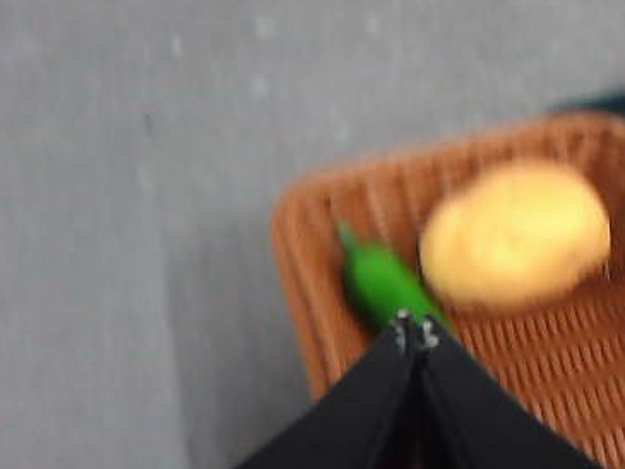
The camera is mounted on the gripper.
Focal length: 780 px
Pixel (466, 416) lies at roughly 4 inches from the camera.
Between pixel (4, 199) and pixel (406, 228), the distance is 10 inches.
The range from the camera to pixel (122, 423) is 15 inches.
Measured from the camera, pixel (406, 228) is 16 inches away.
